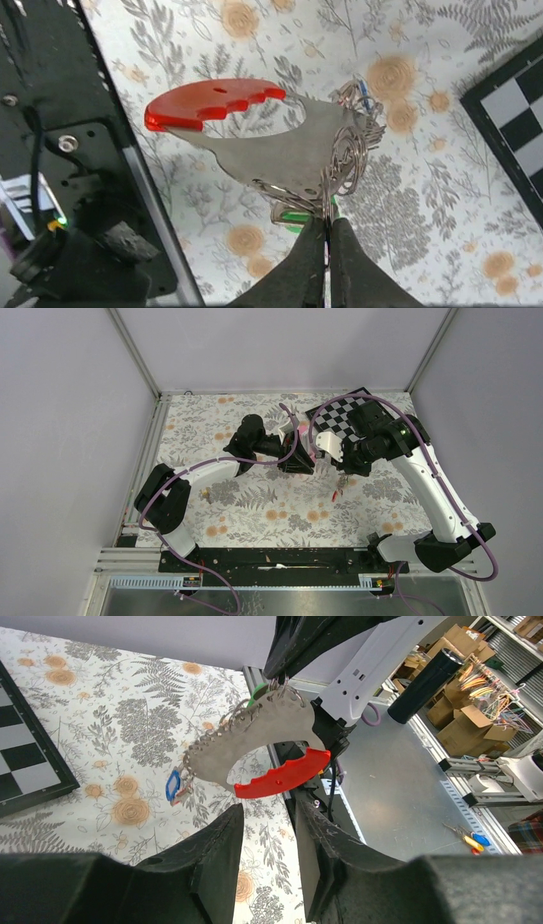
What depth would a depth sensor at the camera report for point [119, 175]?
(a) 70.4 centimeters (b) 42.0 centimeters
(b) 42.0 centimeters
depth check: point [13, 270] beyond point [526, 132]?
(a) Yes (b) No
(b) No
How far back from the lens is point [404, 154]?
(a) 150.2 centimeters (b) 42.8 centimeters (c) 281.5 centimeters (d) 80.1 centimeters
(b) 42.8 centimeters
